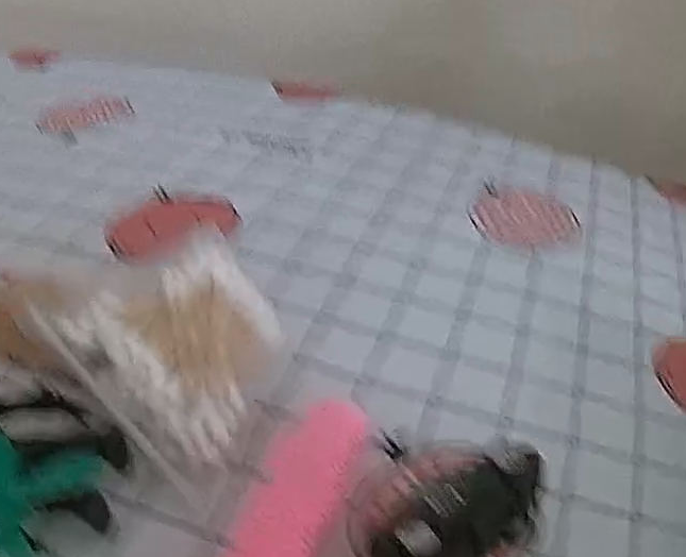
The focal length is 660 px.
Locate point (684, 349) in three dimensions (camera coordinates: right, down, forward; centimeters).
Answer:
(17.2, 3.2, 29.7)

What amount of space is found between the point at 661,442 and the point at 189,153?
1.060ft

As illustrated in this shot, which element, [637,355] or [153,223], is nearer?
[637,355]

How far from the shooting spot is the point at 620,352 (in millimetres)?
291

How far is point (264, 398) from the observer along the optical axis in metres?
0.255

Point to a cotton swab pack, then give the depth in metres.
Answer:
(157, 342), 0.221 metres

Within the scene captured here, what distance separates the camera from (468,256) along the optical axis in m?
0.341

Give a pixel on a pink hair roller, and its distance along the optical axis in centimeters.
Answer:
(284, 523), 18.4 centimeters

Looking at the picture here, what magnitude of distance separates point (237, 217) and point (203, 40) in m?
0.328

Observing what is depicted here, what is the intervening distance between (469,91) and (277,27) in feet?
0.608

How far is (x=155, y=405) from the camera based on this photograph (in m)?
0.212

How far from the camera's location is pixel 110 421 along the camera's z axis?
21.0cm

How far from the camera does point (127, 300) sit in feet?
0.753

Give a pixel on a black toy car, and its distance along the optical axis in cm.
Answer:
(455,523), 18.1 cm

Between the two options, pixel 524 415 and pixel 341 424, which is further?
pixel 524 415

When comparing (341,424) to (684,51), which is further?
(684,51)

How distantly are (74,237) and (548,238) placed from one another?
26.4 centimetres

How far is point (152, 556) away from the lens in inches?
7.76

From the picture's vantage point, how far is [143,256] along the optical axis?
0.323 m

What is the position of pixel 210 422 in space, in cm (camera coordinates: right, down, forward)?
(-4.6, 4.7, 21.6)
